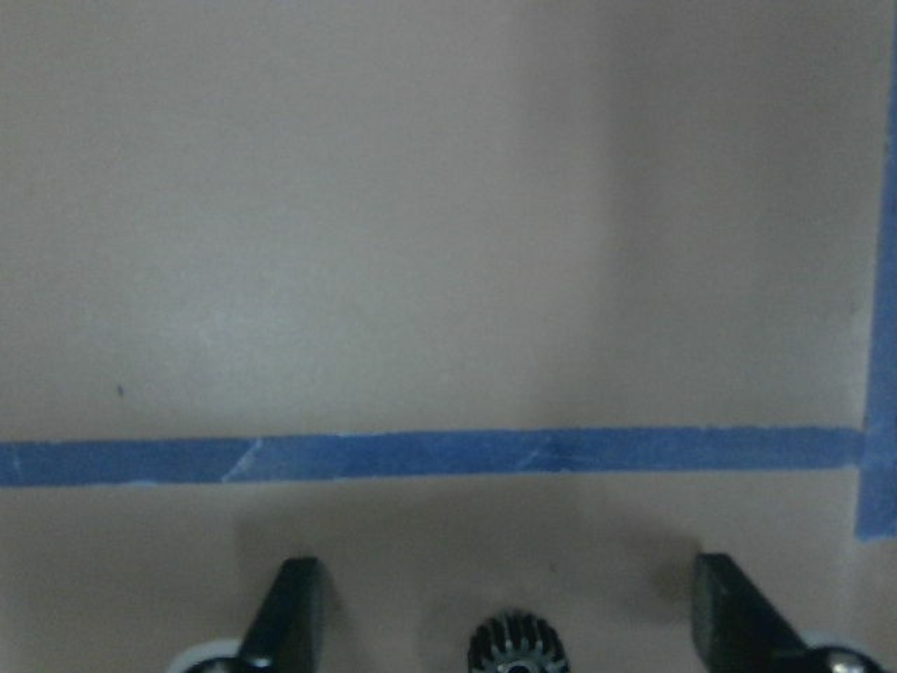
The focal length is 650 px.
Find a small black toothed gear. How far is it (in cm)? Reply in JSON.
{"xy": [515, 641], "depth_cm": 14.2}
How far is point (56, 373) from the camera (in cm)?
13.6
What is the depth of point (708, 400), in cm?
14.0
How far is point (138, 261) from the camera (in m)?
0.133
